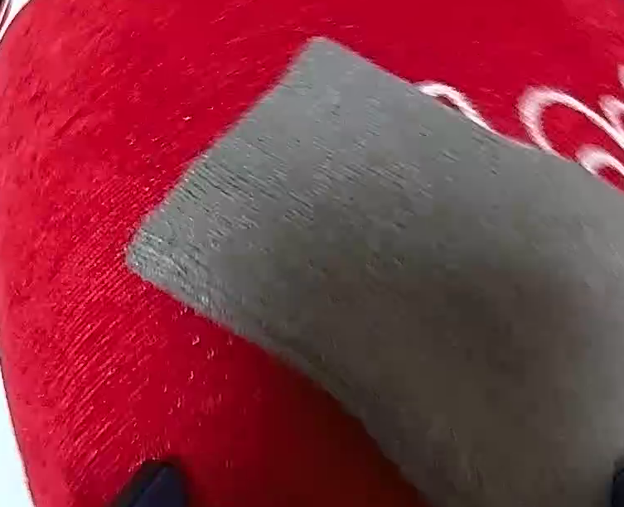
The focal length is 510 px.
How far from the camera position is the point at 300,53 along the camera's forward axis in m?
0.140

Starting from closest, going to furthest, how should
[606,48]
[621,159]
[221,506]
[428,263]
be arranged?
[221,506] < [428,263] < [621,159] < [606,48]

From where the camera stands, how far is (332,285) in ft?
0.356

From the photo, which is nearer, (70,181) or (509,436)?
(509,436)

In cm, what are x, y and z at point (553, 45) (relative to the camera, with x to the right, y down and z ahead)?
(8.1, -7.6, 15.6)

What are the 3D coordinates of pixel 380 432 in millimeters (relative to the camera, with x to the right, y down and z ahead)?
(13, 36, 96)

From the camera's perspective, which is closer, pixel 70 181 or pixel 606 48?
pixel 70 181

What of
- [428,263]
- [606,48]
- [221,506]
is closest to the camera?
[221,506]

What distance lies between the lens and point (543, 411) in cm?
9.9

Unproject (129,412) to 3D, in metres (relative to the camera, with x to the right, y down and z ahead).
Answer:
(-0.039, 0.032, 0.099)

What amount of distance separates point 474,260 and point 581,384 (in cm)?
3.9

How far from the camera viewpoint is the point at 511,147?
0.129 metres

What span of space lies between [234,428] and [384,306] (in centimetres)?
4.0

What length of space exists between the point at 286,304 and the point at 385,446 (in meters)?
0.036

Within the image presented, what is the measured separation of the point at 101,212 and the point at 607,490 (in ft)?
0.449

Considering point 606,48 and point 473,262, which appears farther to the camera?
point 606,48

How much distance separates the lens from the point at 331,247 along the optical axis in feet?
0.368

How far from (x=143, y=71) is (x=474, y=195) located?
100mm

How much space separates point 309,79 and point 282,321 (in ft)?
0.224

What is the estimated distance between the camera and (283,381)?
101mm

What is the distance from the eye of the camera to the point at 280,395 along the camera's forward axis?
100 mm

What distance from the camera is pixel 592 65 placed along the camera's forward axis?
0.156m

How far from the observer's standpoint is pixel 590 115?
5.61 inches
